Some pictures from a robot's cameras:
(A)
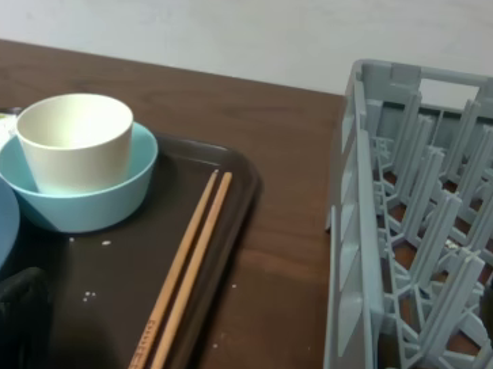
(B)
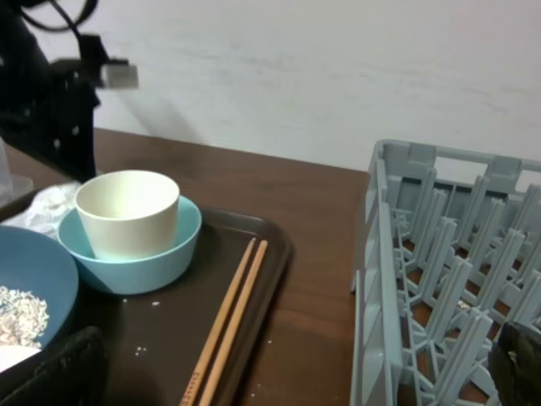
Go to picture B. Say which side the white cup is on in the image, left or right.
left
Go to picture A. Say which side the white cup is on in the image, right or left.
left
